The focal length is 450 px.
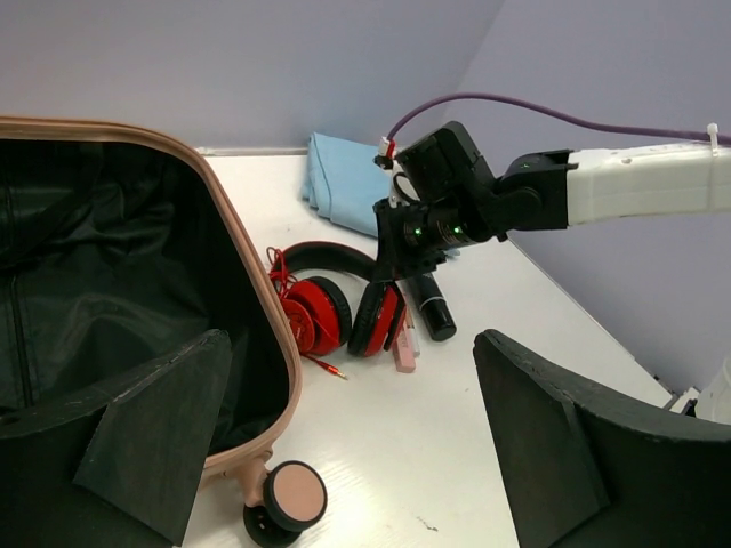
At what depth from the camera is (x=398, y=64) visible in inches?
33.89

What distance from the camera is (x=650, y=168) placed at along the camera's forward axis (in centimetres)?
35.6

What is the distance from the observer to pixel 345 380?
509 millimetres

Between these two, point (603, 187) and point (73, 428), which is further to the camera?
point (603, 187)

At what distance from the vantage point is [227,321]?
1.480 feet

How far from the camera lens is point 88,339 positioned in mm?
410

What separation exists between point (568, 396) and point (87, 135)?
0.578 m

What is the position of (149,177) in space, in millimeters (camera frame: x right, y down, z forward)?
(-269, -126, 544)

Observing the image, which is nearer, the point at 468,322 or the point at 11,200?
the point at 11,200

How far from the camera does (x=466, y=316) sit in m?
0.672

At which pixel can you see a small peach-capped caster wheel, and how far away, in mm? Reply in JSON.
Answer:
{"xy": [295, 497], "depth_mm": 354}

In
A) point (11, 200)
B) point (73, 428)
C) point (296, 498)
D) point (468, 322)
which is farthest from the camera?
point (468, 322)

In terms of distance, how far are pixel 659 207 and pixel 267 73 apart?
23.99 inches

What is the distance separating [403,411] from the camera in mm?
511

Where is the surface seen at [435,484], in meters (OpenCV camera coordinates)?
(0.070, 0.212, 0.462)

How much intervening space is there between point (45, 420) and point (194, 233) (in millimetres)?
469

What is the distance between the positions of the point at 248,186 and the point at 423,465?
1.575 feet

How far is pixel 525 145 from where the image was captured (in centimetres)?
91.2
